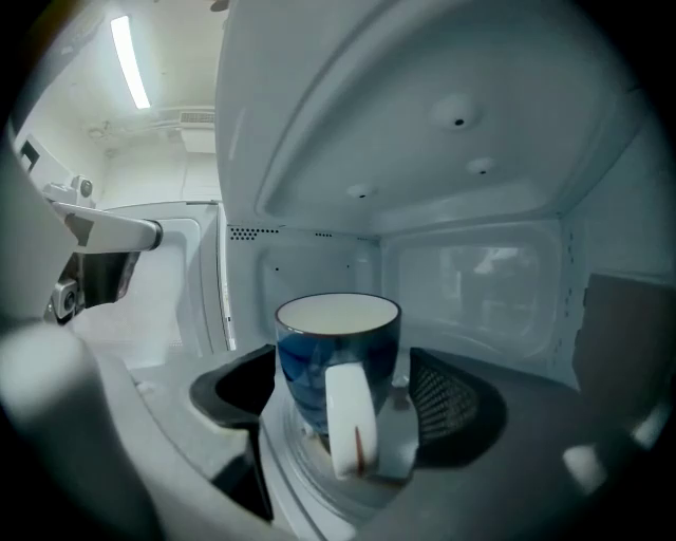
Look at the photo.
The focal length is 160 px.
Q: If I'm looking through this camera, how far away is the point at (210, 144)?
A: Looks like 176.6 cm.
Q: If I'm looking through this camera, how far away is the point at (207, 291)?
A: Looks like 17.0 cm.
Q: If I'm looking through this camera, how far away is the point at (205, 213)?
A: Looks like 16.0 cm.
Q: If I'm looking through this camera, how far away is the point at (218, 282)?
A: Looks like 17.8 cm.
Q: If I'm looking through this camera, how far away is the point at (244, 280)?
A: Looks like 19.7 cm.
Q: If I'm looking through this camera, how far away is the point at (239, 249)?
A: Looks like 19.0 cm.
